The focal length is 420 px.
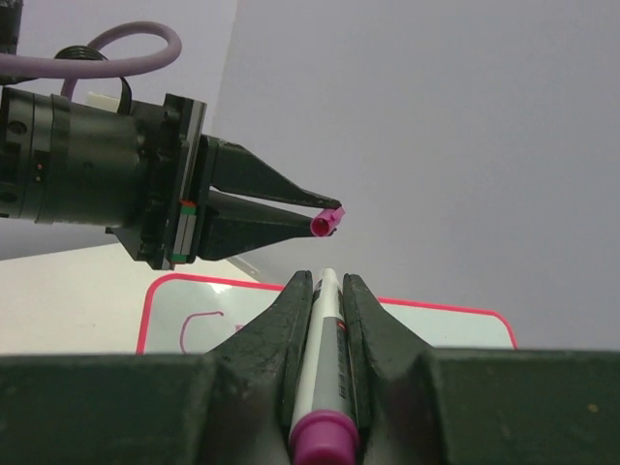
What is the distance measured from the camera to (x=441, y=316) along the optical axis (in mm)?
476

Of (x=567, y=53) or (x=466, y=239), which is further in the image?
(x=466, y=239)

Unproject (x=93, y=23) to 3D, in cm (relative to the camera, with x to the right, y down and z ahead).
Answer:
(-31.6, -30.6, 62.9)

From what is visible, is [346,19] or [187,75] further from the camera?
[187,75]

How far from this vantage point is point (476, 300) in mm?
617

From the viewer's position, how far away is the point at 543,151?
537 mm

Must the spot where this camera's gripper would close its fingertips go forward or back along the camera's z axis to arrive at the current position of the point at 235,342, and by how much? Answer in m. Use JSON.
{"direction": "back", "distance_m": 0.062}

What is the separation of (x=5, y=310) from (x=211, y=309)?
334mm

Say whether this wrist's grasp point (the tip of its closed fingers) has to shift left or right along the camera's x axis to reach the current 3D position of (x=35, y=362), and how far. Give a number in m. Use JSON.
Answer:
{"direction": "left", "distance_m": 0.028}

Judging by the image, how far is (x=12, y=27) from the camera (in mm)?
163

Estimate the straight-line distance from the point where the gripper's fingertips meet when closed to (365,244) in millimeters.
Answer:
573

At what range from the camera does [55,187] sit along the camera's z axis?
0.18m

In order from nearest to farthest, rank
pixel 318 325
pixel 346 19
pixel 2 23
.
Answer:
pixel 318 325, pixel 2 23, pixel 346 19

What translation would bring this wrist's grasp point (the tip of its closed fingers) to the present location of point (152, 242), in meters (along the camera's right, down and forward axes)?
(-0.081, -0.013, 0.057)

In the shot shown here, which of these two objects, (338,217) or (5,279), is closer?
(338,217)

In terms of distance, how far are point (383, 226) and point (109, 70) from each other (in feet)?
1.82

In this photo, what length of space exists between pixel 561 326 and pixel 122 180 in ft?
1.90

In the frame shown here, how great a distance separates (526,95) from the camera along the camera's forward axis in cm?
54.1

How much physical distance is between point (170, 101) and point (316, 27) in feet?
1.96

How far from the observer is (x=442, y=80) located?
0.60m

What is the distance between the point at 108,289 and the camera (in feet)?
2.12

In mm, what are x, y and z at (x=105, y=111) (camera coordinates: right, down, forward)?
(-96, -57, 203)

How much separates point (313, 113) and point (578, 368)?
29.20 inches

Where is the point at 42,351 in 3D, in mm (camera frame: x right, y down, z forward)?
(-308, 137, 500)

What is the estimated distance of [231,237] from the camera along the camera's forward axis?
0.703ft

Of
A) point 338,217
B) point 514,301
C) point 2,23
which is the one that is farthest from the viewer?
point 514,301

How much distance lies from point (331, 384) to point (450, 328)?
0.43 m
